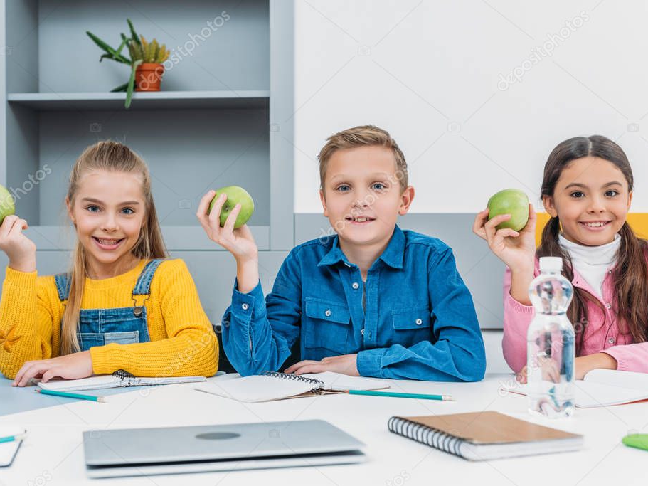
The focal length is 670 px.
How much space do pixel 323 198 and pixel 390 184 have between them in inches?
7.0

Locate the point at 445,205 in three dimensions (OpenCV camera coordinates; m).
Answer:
(0.41, -0.13, 2.27)

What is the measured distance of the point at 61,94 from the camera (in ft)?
7.58

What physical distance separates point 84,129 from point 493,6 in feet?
5.16

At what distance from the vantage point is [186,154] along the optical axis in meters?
2.54

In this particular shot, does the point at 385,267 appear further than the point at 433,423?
Yes

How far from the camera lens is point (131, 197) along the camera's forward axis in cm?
169

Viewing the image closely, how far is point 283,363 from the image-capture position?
5.35 feet

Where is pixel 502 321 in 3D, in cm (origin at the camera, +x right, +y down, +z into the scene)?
(61, 27, 226)

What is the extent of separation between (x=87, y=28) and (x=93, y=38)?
25cm

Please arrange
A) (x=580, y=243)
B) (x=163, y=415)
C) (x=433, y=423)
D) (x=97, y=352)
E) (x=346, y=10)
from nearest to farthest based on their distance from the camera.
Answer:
(x=433, y=423) → (x=163, y=415) → (x=97, y=352) → (x=580, y=243) → (x=346, y=10)

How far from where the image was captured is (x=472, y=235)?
88.4 inches

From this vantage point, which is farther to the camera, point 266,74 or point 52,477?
point 266,74

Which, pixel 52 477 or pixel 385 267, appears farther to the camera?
pixel 385 267

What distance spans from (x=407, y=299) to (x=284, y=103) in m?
0.97

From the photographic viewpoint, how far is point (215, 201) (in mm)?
1366

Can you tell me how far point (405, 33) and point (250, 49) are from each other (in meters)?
0.60

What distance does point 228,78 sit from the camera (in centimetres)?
252

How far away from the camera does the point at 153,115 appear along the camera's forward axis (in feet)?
8.34

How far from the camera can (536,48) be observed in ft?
7.36

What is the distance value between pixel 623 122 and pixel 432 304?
1144mm

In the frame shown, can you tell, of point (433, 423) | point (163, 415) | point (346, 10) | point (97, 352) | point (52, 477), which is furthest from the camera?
point (346, 10)

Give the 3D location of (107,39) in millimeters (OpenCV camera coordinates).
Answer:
(-821, -770, 2522)
